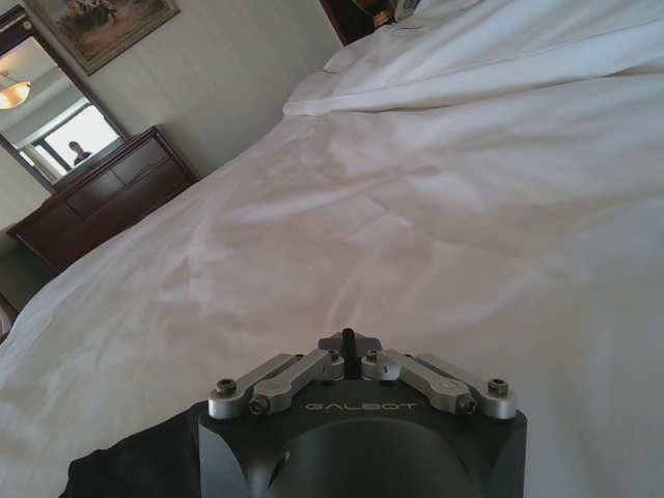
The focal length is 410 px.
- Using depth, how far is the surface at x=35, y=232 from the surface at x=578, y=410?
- About 3.140 metres.
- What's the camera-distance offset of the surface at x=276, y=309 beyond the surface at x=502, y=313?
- About 0.163 metres.
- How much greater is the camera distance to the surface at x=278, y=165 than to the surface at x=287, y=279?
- About 0.347 metres.
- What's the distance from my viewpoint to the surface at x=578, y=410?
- About 0.194 metres.
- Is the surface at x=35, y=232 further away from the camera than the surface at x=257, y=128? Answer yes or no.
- No.
